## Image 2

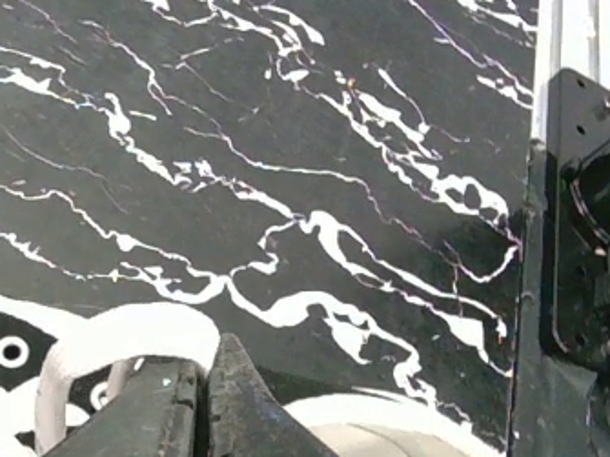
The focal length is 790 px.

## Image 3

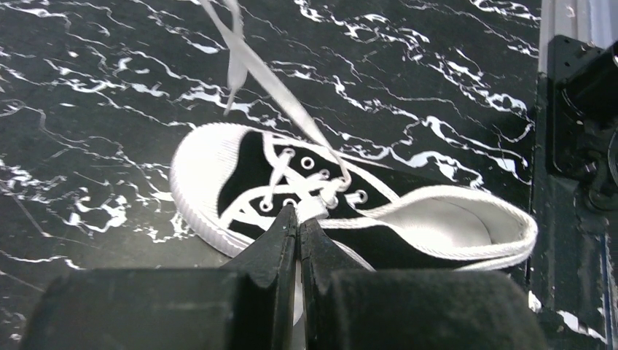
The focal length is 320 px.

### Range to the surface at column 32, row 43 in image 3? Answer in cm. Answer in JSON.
{"answer_cm": 29.4}

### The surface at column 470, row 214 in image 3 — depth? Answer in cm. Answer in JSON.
{"answer_cm": 22.2}

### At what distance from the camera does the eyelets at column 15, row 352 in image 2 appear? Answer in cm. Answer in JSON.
{"answer_cm": 20.2}

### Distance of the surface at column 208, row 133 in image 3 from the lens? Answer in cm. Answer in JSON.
{"answer_cm": 23.0}

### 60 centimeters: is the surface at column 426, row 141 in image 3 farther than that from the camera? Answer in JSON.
{"answer": false}

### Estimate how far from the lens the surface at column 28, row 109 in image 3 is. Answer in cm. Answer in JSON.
{"answer_cm": 26.5}

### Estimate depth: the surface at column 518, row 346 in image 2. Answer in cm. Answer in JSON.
{"answer_cm": 36.6}

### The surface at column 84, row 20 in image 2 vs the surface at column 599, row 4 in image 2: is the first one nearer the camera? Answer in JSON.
{"answer": true}

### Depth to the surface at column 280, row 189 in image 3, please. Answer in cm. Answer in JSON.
{"answer_cm": 20.8}

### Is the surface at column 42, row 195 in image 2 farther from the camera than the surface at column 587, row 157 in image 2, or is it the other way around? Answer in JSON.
{"answer": "surface at column 587, row 157 in image 2"}

